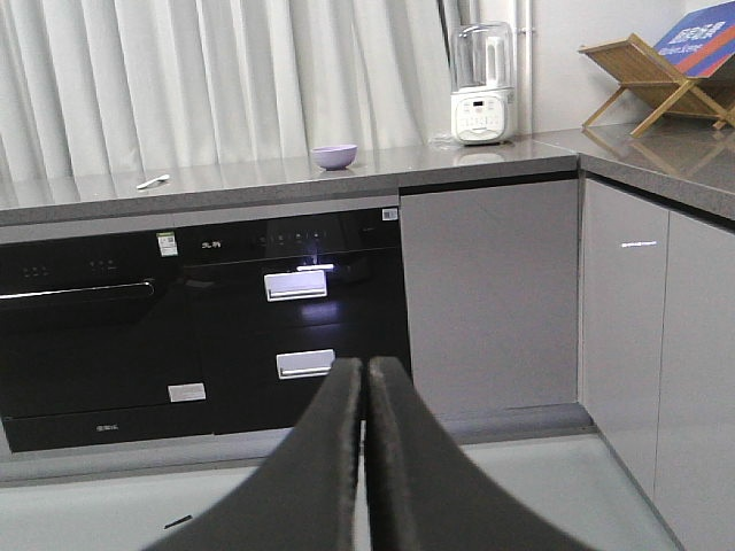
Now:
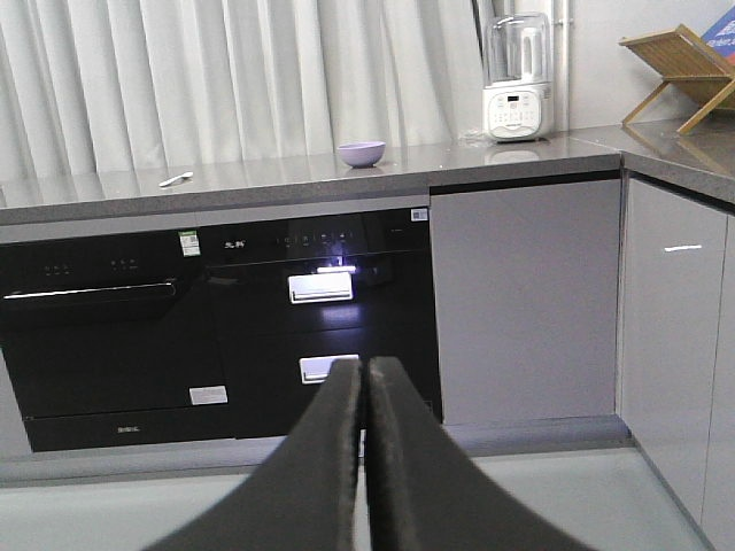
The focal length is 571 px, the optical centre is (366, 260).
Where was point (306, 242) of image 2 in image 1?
[280, 242]
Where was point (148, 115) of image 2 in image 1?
[124, 120]
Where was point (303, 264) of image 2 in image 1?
[279, 263]
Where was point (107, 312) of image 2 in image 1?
[86, 313]
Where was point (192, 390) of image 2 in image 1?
[171, 388]
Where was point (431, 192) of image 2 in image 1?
[401, 192]
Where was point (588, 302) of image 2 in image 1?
[550, 296]
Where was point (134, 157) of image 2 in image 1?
[111, 162]
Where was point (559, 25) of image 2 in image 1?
[522, 34]
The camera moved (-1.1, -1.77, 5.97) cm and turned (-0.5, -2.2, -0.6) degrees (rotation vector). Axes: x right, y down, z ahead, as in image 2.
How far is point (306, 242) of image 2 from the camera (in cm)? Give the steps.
In image 1: (280, 242)
Lens distortion: small
Without the rotation = (280, 242) rotated by (0.5, 2.2, 0.6) degrees = (302, 236)
Parallax in y = 236 - 242 = -6 px, too small to triangulate
Depth by eye ≈ 143.8 cm
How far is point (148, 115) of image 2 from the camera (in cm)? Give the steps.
In image 1: (124, 120)
Lens distortion: small
Without the rotation = (124, 120) rotated by (0.5, 2.2, 0.6) degrees = (150, 115)
Parallax in x = 150 - 148 = 2 px, too small to triangulate
Depth by eye ≈ 197.5 cm
